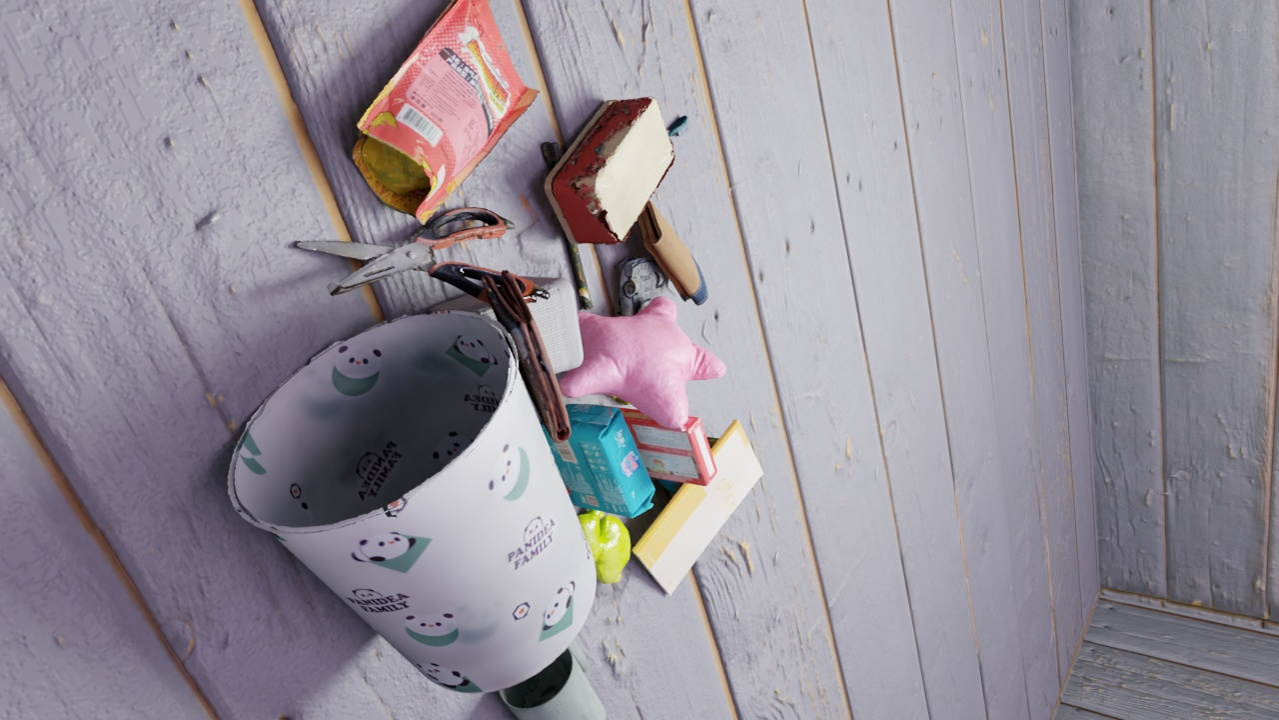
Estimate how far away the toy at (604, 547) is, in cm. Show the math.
Edges: (593, 510), (616, 583)
Physical size across the view ≈ 8.8 cm
Size in the image = √((616 − 593)² + (583 − 510)²) = 77 px
Focal length ≈ 920 px
Depth = focal length × physical size ÷ size in the image = 920 × 8.8 ÷ 77 = 105.1 cm
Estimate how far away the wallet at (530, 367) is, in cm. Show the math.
Edges: (498, 277), (566, 440)
Physical size across the view ≈ 14.8 cm
Size in the image = √((566 − 498)² + (440 − 277)²) = 177 px
Depth = focal length × physical size ÷ size in the image = 920 × 14.8 ÷ 177 = 76.9 cm
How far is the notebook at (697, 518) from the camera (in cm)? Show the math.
Edges: (750, 441), (649, 574)
Physical size across the view ≈ 20.9 cm
Size in the image = √((750 − 649)² + (574 − 441)²) = 167 px
Depth = focal length × physical size ÷ size in the image = 920 × 20.9 ÷ 167 = 115.1 cm
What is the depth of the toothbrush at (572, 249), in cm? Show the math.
Edges: (549, 141), (589, 309)
Physical size across the view ≈ 18.4 cm
Size in the image = √((589 − 549)² + (309 − 141)²) = 173 px
Depth = focal length × physical size ÷ size in the image = 920 × 18.4 ÷ 173 = 97.8 cm
